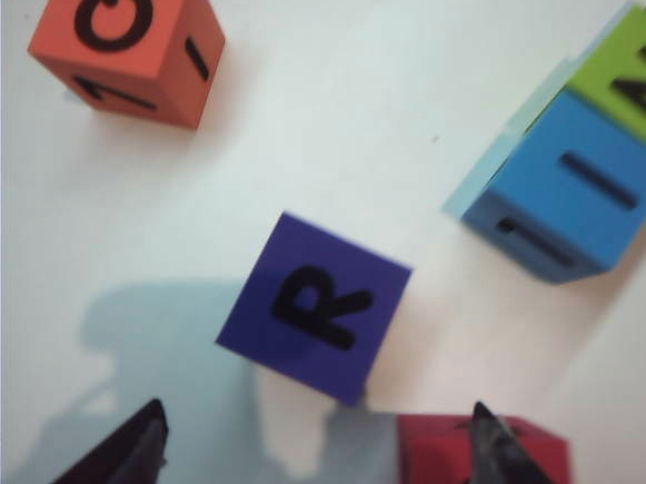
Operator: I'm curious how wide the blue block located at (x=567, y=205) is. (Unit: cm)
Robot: Around 5.1cm.
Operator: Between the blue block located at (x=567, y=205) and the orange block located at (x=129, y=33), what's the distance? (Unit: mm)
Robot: Around 175mm.
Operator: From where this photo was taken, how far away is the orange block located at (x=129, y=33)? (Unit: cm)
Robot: Around 19.2cm.
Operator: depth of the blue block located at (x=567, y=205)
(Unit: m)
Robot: Around 0.182m.
